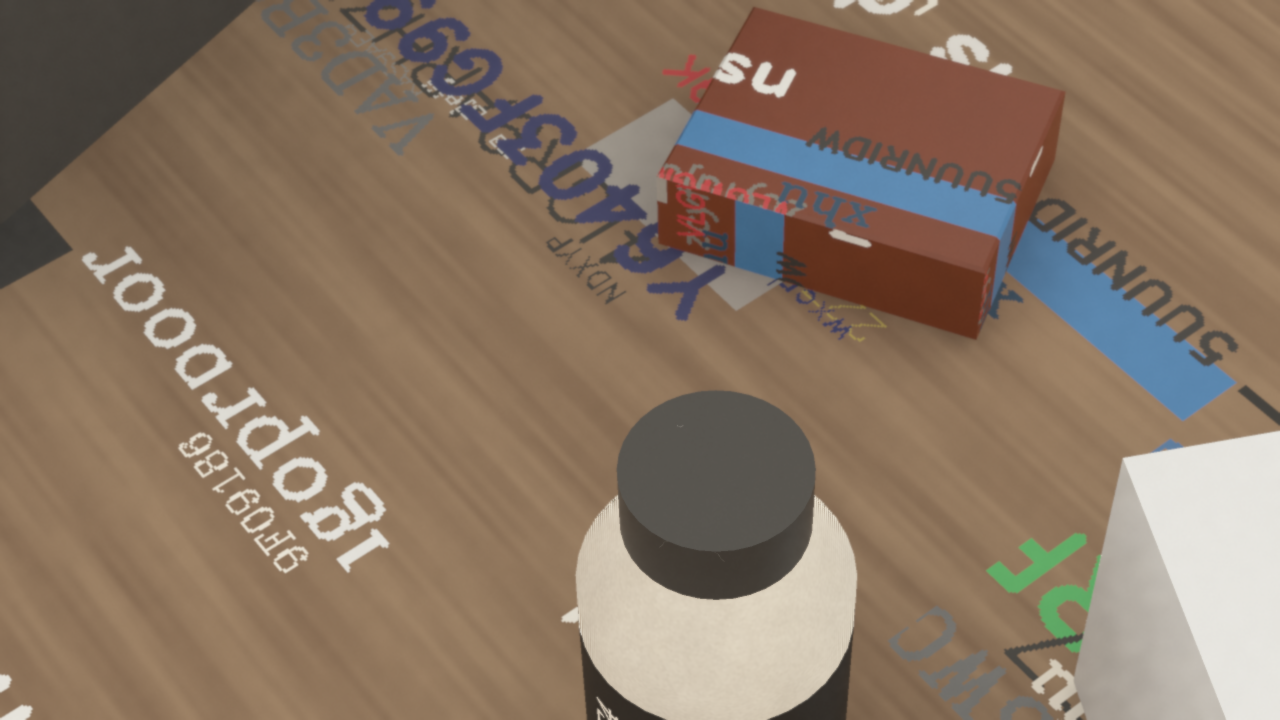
distance camera to the spot at pixel [948, 658] - 0.449 m.
distance camera to the spot at pixel [1275, 650] - 0.368 m.
distance camera to the bottle at [716, 573] - 0.357 m.
distance camera to the box at [860, 170] - 0.496 m.
distance camera to the spot at pixel [1066, 470] - 0.475 m.
distance camera to the spot at pixel [999, 194] - 0.491 m.
